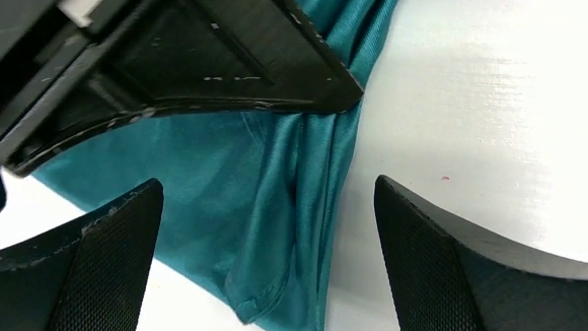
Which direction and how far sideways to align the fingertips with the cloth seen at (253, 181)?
6 mm left.
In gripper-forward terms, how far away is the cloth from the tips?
25 mm.
